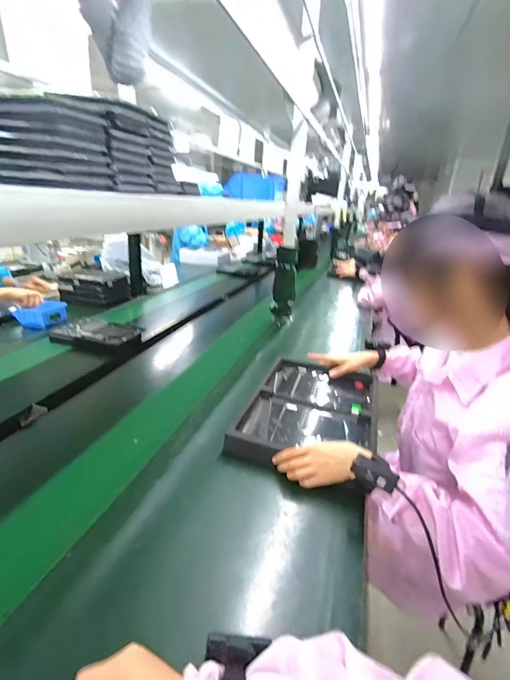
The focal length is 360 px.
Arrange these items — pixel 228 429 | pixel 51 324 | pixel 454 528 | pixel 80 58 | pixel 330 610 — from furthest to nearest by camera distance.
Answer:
pixel 51 324
pixel 80 58
pixel 228 429
pixel 454 528
pixel 330 610

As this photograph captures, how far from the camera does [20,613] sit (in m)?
0.41

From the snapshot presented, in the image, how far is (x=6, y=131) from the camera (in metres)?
0.78

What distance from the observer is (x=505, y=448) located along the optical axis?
0.52 m

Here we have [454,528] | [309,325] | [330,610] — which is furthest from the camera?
[309,325]

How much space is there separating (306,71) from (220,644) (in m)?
2.38

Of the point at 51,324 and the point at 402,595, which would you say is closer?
the point at 402,595

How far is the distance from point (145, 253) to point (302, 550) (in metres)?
1.54

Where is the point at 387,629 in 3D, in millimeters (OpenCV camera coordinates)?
(377, 819, 1032)

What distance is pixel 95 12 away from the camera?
3.212 ft

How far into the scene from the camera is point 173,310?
1894 millimetres

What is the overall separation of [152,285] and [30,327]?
25.95 inches

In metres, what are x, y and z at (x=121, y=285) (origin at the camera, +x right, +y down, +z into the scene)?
(-0.577, -0.234, 1.574)

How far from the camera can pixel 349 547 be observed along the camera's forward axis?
0.55 meters

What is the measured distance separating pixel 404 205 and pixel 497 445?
198.9 centimetres

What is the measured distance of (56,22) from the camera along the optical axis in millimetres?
956

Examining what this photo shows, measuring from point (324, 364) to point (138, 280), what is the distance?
0.91 metres

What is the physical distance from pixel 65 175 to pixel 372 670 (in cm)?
102.6

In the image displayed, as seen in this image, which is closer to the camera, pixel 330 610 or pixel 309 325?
pixel 330 610

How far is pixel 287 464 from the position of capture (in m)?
0.66

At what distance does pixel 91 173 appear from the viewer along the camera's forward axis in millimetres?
903

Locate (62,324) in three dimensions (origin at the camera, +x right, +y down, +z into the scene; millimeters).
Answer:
(-659, -53, 1245)

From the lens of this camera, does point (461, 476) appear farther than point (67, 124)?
No
